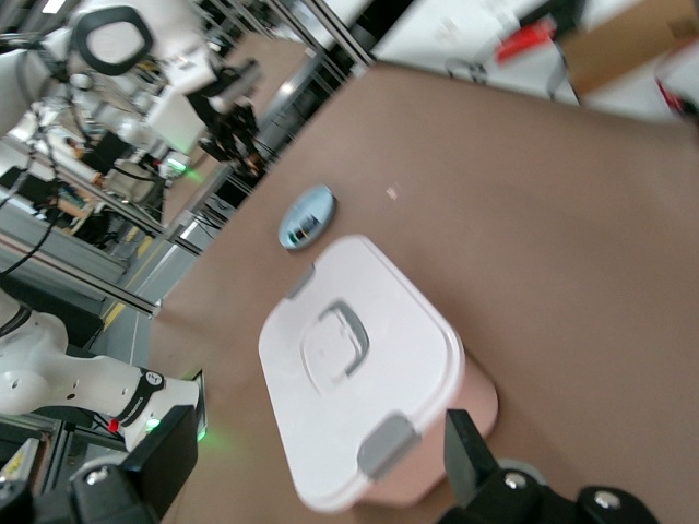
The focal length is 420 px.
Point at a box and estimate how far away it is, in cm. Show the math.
Position in the image: (359, 371)
Edge pixels: (281, 439), (423, 296)
Apparent span = √((423 − 281)² + (439 − 296)²) = 202 px
Physical span ≈ 23.2 cm
Depth = focal length × physical span ÷ apparent span = 420 × 23.2 ÷ 202 = 48.2 cm
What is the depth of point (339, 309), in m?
0.544
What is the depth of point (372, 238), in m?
0.851
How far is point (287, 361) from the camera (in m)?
0.557
